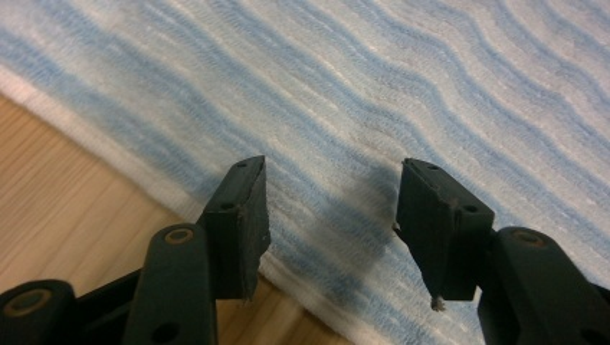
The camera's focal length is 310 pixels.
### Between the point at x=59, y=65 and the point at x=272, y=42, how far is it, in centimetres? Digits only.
8.6

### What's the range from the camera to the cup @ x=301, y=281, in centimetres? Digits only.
not in the image

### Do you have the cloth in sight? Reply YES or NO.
YES

